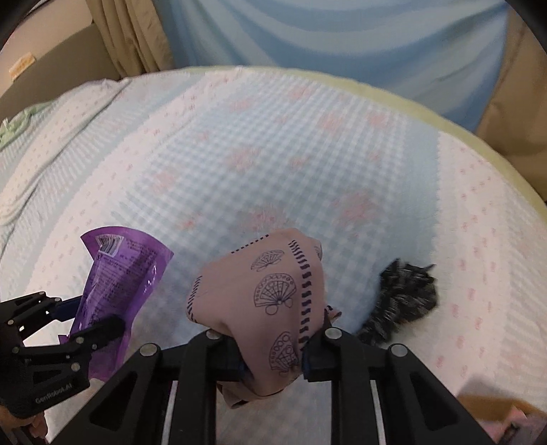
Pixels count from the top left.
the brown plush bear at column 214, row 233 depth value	Not in the image.
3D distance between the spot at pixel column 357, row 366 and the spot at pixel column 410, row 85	0.744 meters.
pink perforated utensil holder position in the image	Not in this picture.
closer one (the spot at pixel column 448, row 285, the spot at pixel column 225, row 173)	The spot at pixel column 448, row 285.
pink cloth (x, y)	column 271, row 296
